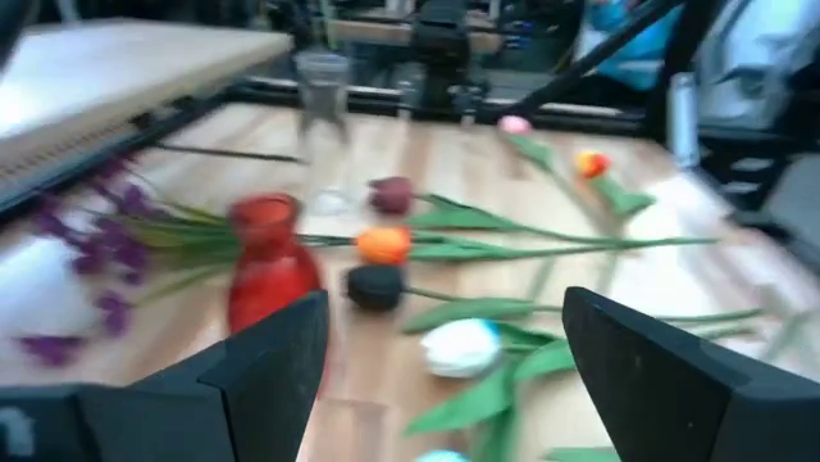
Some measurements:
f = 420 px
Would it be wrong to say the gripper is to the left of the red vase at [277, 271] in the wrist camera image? yes
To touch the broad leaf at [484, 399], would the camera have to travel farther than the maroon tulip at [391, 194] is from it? no
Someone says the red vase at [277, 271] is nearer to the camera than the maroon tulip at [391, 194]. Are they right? yes
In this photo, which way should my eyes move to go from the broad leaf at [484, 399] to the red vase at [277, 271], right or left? left
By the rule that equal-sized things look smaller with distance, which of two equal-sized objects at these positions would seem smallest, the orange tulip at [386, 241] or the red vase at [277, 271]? the orange tulip
